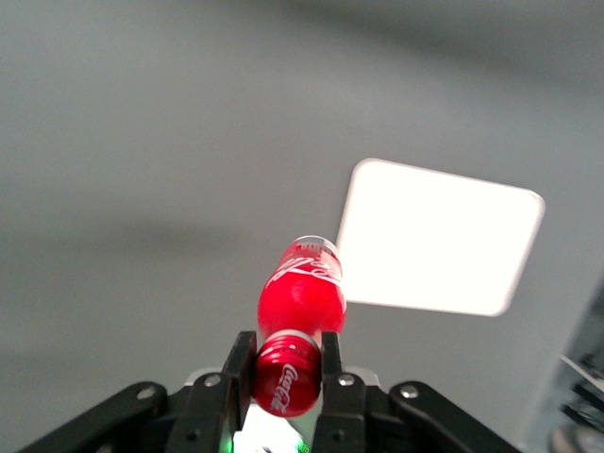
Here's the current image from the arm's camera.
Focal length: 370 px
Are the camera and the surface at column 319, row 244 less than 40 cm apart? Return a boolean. True
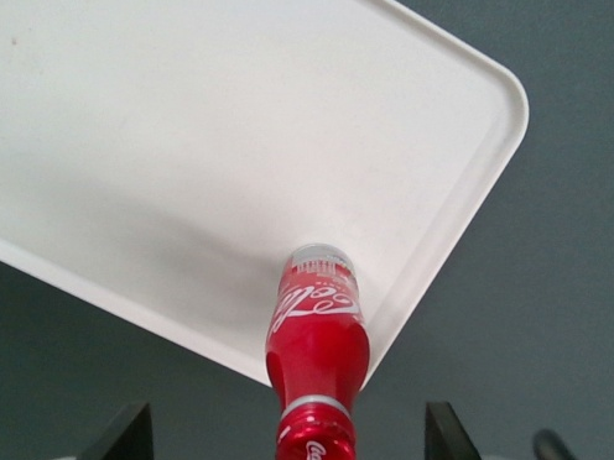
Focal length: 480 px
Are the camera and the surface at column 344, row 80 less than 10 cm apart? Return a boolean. False
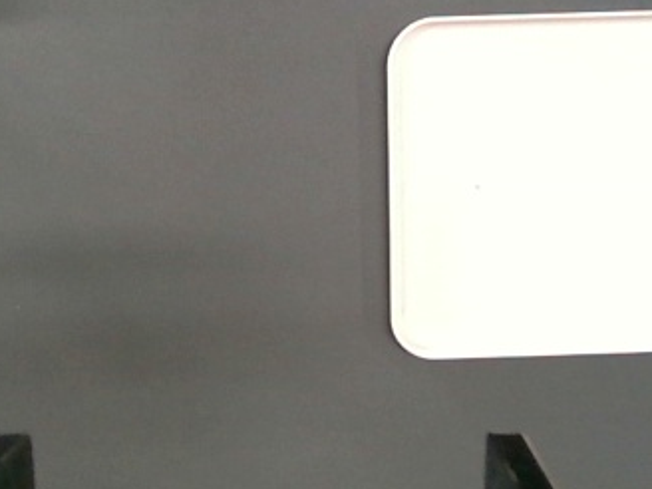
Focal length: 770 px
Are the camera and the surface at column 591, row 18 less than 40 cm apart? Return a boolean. False
